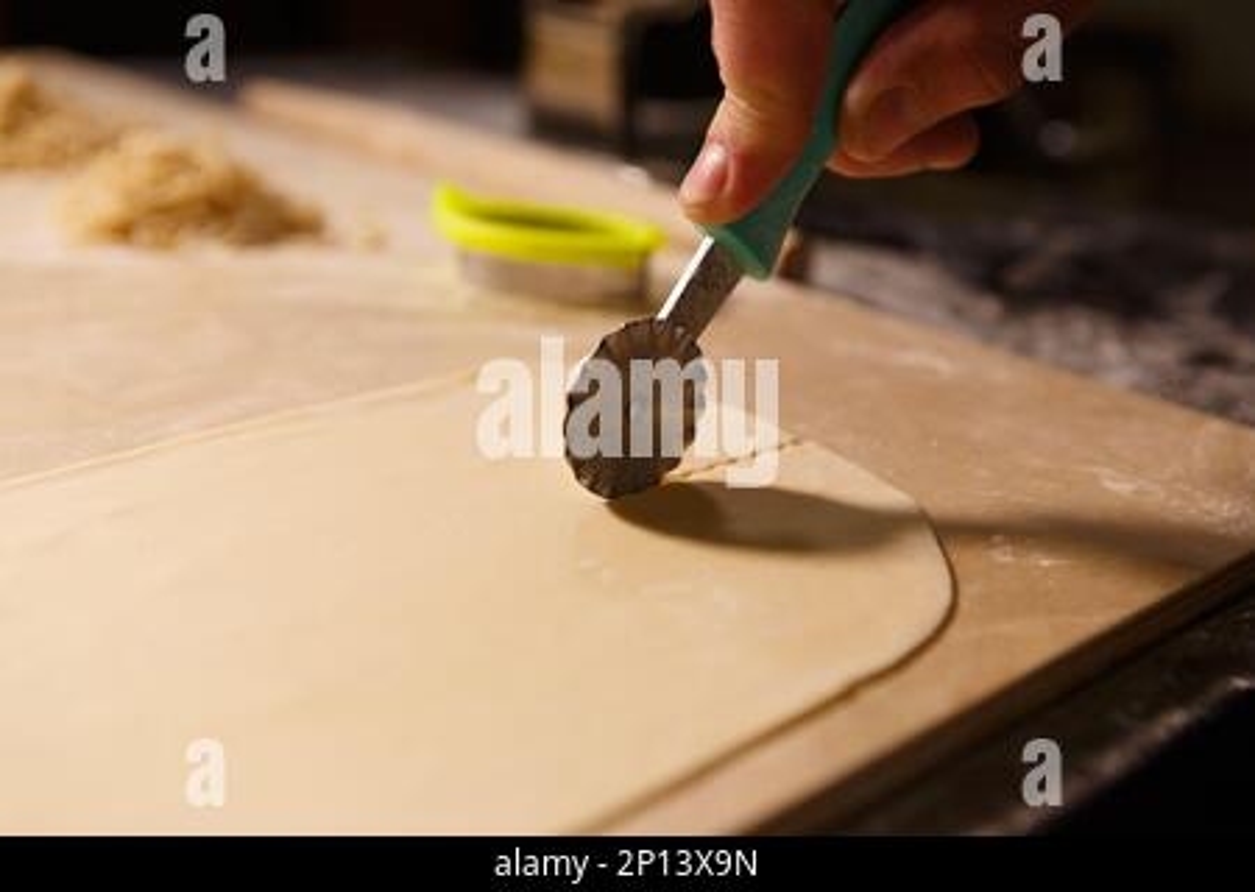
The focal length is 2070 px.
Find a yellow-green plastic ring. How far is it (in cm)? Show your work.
Location: (542, 232)
Edges: (433, 213), (656, 249)
Size in the image = √((656 - 433)² + (249 - 213)²) = 226 px
True size ≈ 6.5 cm
Depth = focal length × true size / size in the image = 2070 × 6.5 / 226 = 59.5 cm
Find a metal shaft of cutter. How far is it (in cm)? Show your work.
Location: (701, 288)
Edges: (679, 324), (726, 252)
Size in the image = √((726 - 679)² + (324 - 252)²) = 86 px
True size ≈ 1.9 cm
Depth = focal length × true size / size in the image = 2070 × 1.9 / 86 = 45.7 cm
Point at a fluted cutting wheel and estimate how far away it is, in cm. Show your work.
Location: (634, 411)
Edges: (598, 494), (670, 324)
Size in the image = √((670 - 598)² + (494 - 324)²) = 185 px
True size ≈ 4.1 cm
Depth = focal length × true size / size in the image = 2070 × 4.1 / 185 = 45.9 cm
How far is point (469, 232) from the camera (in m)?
0.60
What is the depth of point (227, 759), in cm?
38.3
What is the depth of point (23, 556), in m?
0.43
